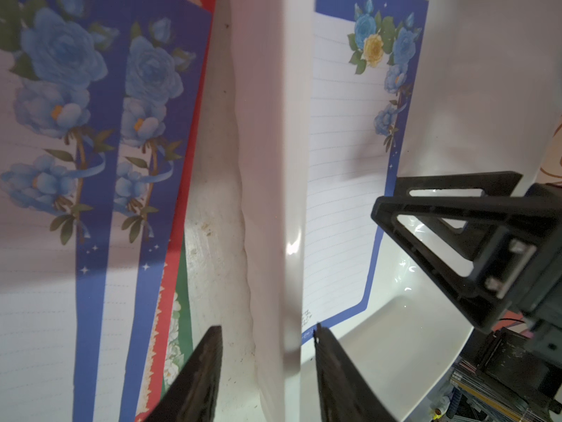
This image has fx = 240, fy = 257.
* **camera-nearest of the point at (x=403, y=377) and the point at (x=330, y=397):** the point at (x=330, y=397)
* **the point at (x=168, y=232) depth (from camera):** 11.6 cm
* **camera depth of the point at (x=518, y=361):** 34.4 cm
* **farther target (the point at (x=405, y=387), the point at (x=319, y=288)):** the point at (x=405, y=387)
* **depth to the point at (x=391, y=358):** 26.0 cm
